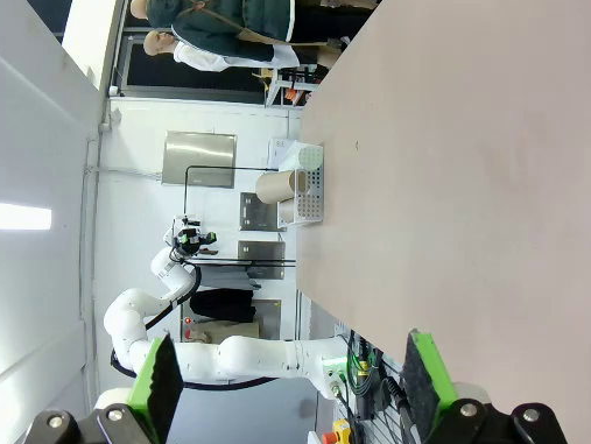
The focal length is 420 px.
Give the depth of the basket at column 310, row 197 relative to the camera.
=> That's 112.5 centimetres.
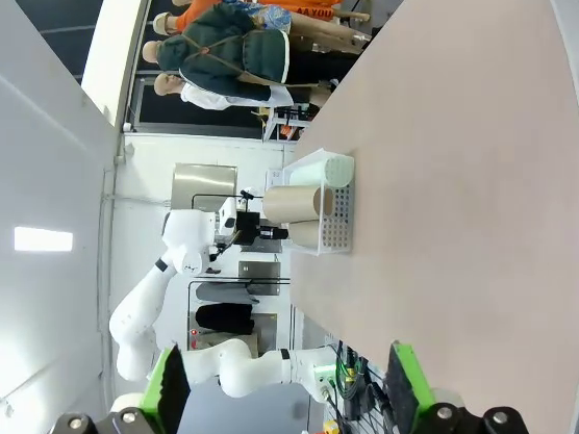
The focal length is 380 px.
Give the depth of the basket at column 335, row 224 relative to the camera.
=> That's 74.8 centimetres.
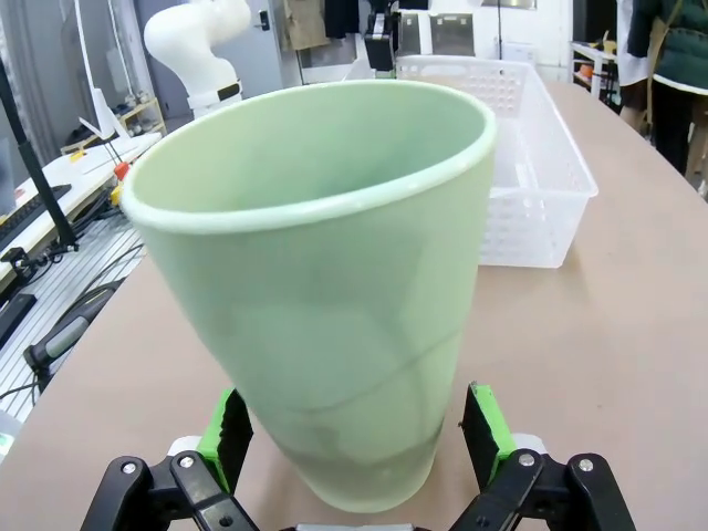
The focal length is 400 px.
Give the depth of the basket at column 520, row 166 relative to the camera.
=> That's 40.5 centimetres.
